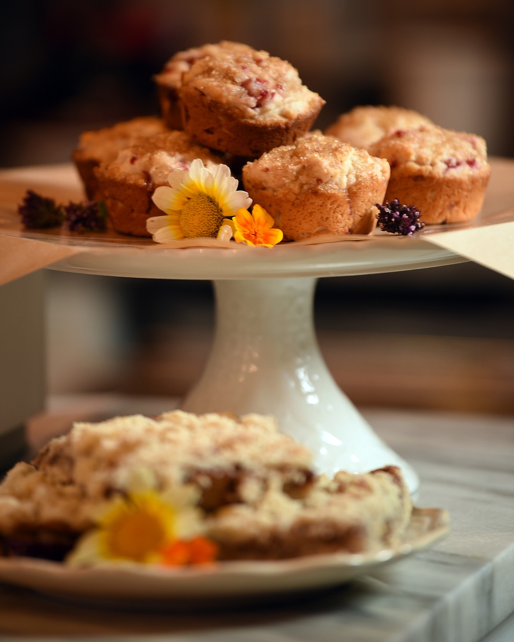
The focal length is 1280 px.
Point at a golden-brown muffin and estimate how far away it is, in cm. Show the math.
Position in the image: (245, 102)
Edges: (180, 97), (320, 108)
Span in the image = sqrt((320 - 180)^2 + (108 - 97)^2) = 140 px
Actual span ≈ 7.1 cm
Depth = focal length * actual span / span in the image = 1280 * 7.1 / 140 = 64.9 cm
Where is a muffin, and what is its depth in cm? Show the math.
Position in the image: (317, 187)
Edges: (244, 181), (384, 191)
Span in the image = sqrt((384 - 244)^2 + (191 - 181)^2) = 140 px
Actual span ≈ 6.8 cm
Depth = focal length * actual span / span in the image = 1280 * 6.8 / 140 = 62.2 cm
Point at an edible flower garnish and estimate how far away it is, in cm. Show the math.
Position in the image: (144, 533)
Edges: (79, 539), (200, 529)
Span in the image = sqrt((200 - 79)^2 + (539 - 529)^2) = 121 px
Actual span ≈ 4.8 cm
Depth = focal length * actual span / span in the image = 1280 * 4.8 / 121 = 50.8 cm
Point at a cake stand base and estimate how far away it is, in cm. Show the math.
Position in the image: (286, 376)
Edges: (215, 282), (411, 492)
Span in the image = sqrt((411 - 215)^2 + (492 - 282)^2) = 287 px
Actual span ≈ 15.3 cm
Depth = focal length * actual span / span in the image = 1280 * 15.3 / 287 = 68.2 cm
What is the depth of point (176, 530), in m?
0.50
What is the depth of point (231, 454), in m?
0.52
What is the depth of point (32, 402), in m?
0.76
